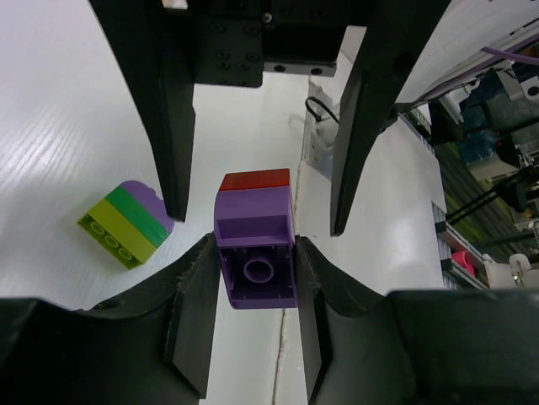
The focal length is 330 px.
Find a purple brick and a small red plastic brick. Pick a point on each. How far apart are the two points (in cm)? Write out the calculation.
Purple brick: pixel (253, 225), depth: about 13.7 cm
Small red plastic brick: pixel (264, 179), depth: about 15.0 cm
Offset across the image: about 2.1 cm
Depth offset = 15.0 - 13.7 = 1.3 cm
Total distance = sqrt(offset across the image^2 + depth offset^2) = sqrt(2.1^2 + 1.3^2) = 2.5 cm
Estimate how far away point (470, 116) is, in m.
2.009
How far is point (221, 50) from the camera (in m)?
0.155
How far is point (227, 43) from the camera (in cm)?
15.1
